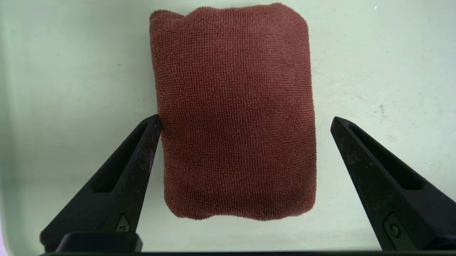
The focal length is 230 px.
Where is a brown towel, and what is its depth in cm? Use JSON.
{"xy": [232, 54], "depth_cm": 10.9}
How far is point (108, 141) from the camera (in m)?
0.16
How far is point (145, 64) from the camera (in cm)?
15.9
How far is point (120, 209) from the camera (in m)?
0.07
